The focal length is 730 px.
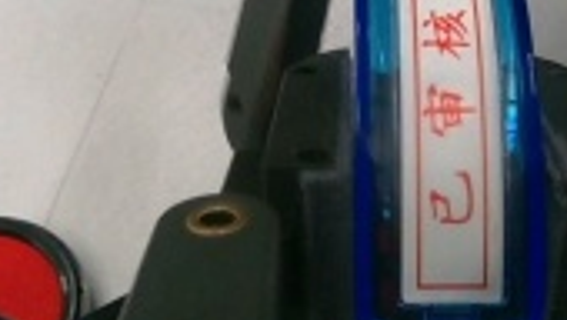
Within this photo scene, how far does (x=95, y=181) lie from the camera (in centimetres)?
26.2

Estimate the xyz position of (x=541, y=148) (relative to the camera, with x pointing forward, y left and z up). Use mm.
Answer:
(94, -35, 2)

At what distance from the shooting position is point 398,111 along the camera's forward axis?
98mm

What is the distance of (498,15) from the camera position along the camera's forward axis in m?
0.101

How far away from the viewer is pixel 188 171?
26.4 centimetres

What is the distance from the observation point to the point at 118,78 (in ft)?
0.956

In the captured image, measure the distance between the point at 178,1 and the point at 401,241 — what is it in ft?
0.800

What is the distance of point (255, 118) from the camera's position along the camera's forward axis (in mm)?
140

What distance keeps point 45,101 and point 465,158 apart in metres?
0.221

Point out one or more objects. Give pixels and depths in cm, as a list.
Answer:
- blue stamp (448, 141): 9.6 cm

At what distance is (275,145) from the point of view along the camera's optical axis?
0.092 m

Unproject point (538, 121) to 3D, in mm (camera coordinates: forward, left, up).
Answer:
(96, -35, 5)

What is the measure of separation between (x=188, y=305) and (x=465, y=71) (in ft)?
0.173

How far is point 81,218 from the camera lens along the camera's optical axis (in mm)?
253
